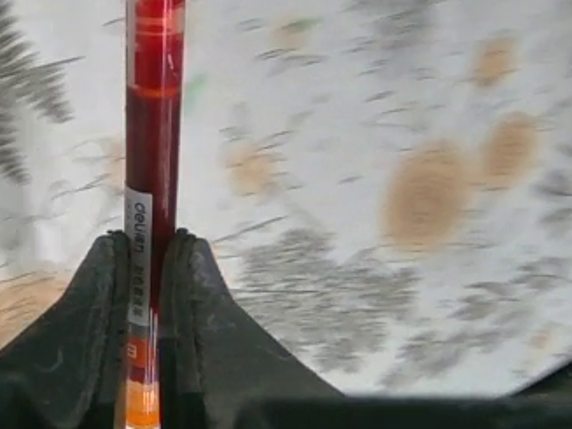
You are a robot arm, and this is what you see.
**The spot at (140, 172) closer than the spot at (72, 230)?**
yep

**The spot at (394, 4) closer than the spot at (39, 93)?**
nope

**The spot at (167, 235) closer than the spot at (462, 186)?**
yep

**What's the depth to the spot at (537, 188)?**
315 millimeters

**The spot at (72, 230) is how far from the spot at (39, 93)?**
39 millimeters

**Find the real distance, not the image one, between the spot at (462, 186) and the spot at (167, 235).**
175 millimeters

